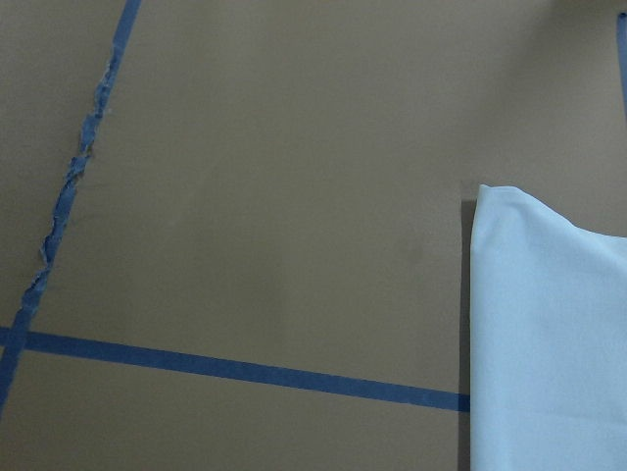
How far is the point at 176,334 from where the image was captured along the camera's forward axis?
0.263 meters

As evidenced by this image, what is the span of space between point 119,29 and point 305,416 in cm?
28.9

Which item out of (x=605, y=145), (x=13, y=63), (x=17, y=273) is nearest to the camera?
(x=17, y=273)

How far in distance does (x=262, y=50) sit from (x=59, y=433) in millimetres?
275

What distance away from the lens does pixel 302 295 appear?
0.918 ft

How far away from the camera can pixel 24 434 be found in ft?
0.776

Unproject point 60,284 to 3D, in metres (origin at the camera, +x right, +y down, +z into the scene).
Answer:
(-0.147, 0.026, 0.263)

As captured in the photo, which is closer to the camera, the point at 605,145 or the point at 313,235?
the point at 313,235

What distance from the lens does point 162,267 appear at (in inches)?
10.79

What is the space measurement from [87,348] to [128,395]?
0.116 ft

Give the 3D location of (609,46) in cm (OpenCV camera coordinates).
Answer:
(25.1, -16.2, 38.4)

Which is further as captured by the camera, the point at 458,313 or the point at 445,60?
the point at 445,60

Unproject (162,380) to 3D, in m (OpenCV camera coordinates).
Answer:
(-0.085, 0.079, 0.254)

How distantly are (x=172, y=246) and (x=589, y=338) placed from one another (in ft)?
0.893

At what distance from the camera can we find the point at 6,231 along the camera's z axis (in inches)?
10.56

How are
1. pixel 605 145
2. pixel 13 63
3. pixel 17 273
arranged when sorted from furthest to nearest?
pixel 605 145, pixel 13 63, pixel 17 273

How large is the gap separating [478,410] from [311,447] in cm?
10.0

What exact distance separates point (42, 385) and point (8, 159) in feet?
0.460

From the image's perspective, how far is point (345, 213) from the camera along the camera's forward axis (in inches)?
11.87

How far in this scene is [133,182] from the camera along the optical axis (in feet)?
0.946

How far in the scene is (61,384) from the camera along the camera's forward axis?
0.246 m

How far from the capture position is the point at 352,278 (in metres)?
0.288

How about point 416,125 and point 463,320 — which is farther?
point 416,125
